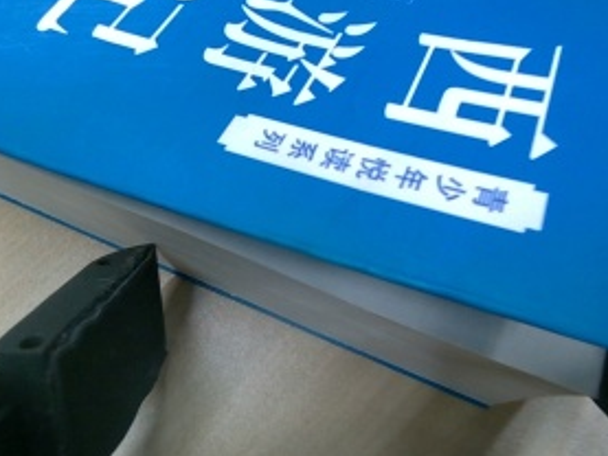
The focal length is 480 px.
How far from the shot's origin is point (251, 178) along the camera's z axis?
0.072 m

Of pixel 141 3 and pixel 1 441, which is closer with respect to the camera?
pixel 1 441

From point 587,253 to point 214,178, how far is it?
0.056m

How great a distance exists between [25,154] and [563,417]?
0.118 m

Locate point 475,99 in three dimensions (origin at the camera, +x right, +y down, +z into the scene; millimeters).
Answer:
(31, -24, 87)

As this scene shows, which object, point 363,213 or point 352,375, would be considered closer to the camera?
point 363,213

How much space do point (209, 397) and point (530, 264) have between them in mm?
72

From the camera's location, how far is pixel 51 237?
0.112m

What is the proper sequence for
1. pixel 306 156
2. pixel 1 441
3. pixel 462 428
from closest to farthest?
pixel 1 441, pixel 306 156, pixel 462 428

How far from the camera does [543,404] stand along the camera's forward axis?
0.339 feet

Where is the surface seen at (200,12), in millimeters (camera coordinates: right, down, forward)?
(-22, -45, 101)

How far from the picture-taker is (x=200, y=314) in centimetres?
10.9

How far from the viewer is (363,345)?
0.103 m

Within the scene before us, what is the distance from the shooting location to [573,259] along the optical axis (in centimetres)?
6.6

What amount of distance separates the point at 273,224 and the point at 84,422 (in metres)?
0.038

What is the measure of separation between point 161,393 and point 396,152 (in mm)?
71

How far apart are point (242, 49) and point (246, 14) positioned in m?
0.011

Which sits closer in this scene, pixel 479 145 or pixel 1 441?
pixel 1 441

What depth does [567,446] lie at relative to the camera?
100mm

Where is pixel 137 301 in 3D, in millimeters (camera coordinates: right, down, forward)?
(-28, 12, 80)

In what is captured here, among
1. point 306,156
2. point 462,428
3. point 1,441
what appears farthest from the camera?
point 462,428

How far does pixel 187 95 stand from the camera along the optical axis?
8.0cm

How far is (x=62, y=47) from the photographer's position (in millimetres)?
87
